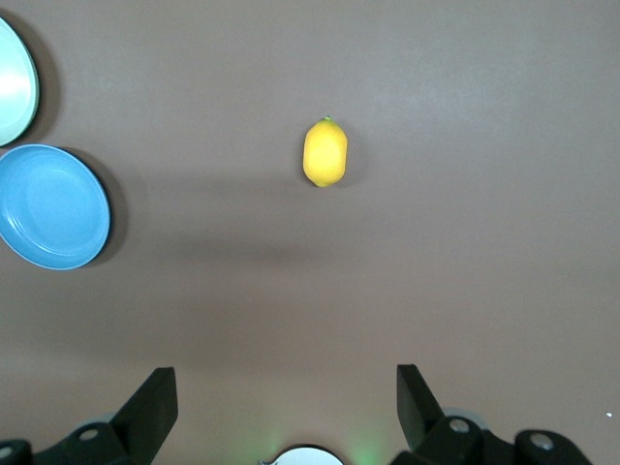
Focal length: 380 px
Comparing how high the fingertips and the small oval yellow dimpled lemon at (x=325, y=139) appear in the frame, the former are lower.
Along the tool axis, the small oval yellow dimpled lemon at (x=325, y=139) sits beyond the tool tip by 32.3 centimetres.
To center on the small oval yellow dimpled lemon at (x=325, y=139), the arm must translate right.
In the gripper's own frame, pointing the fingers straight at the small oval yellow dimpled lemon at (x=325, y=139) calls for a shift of 3.1 centimetres to the right and 14.1 centimetres up.
